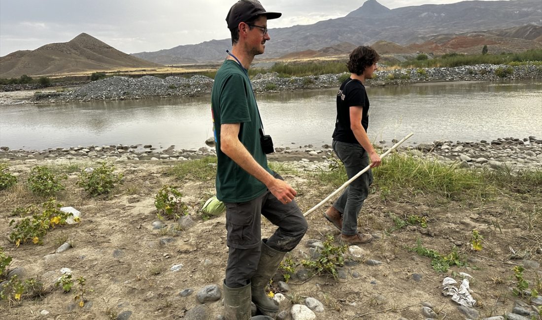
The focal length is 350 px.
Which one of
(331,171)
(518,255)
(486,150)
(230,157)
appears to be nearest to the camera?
(230,157)

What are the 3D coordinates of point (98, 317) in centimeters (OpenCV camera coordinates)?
(-135, 123, 272)

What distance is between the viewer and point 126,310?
2797 mm

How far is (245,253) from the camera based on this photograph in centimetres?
238

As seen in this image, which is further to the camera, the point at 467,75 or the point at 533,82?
the point at 467,75

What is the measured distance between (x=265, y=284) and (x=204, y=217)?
1.94 metres

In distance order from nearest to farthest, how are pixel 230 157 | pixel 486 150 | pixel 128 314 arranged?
pixel 230 157, pixel 128 314, pixel 486 150

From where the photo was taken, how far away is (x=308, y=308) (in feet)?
9.00

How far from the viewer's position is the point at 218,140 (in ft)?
7.43

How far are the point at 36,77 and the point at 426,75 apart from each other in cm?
6366

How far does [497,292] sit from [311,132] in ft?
30.4

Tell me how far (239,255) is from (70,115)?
2015cm

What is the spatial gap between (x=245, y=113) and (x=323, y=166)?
5.14 meters

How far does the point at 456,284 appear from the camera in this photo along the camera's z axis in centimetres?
294

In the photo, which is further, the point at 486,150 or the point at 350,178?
the point at 486,150

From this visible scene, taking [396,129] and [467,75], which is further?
[467,75]

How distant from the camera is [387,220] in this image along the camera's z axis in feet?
13.9

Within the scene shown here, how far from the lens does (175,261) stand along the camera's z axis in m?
3.52

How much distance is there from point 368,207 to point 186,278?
256 centimetres

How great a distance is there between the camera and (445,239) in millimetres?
3771

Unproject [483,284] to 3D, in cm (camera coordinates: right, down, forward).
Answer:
(182, 107, 299)

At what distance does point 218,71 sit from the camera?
215 cm

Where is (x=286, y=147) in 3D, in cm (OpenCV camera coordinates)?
(43, -35, 994)
